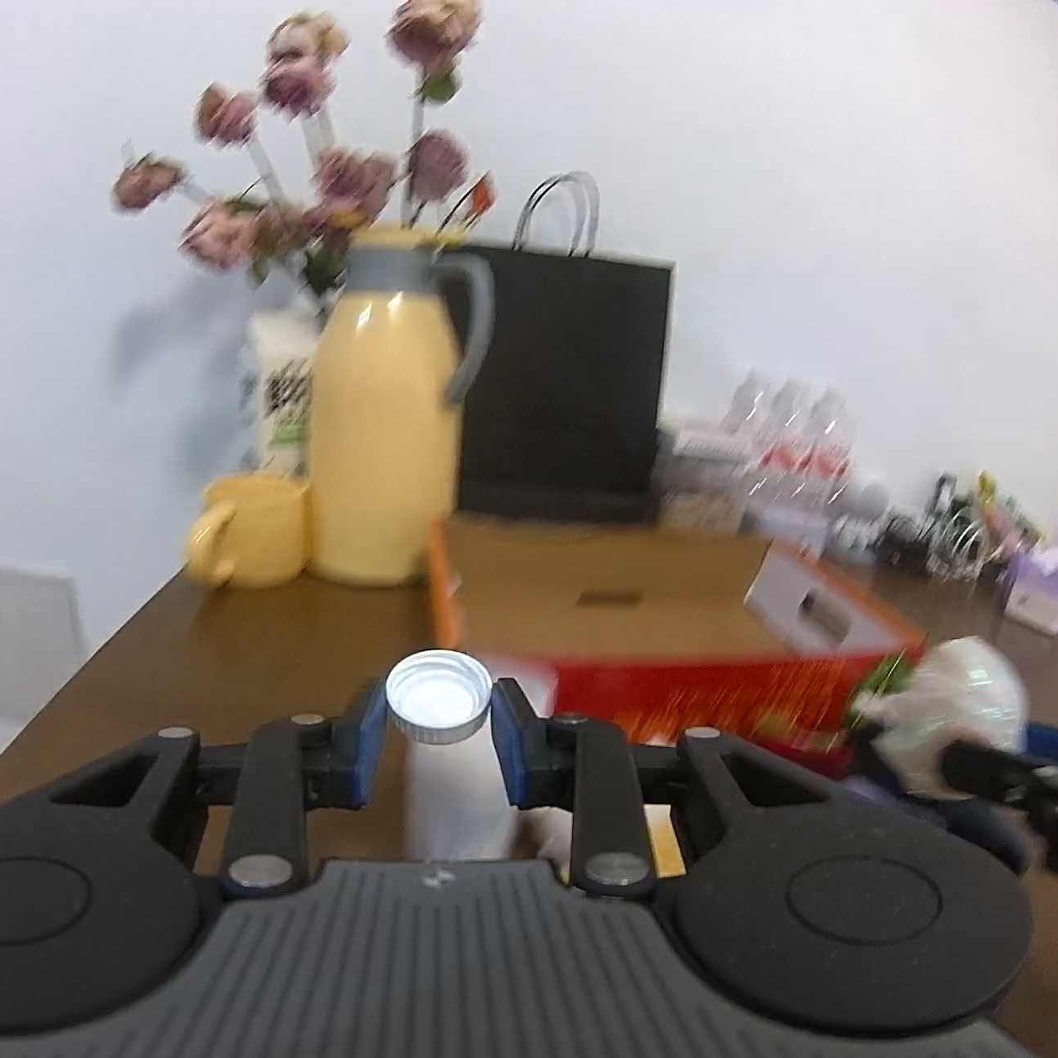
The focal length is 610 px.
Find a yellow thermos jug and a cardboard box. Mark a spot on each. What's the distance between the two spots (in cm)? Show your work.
Yellow thermos jug: pixel (392, 383), depth ≈ 48.6 cm
Cardboard box: pixel (663, 633), depth ≈ 47.9 cm
Gap across the image ≈ 30.5 cm
Depth gap = 48.6 - 47.9 = 0.7 cm
Total distance = sqrt(gap across the image^2 + depth gap^2) = sqrt(30.5^2 + 0.7^2) = 30.5 cm
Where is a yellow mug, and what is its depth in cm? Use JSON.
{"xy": [247, 538], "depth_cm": 49.9}
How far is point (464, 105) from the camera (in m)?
0.616
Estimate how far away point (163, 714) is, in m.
0.331
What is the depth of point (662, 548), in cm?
51.4
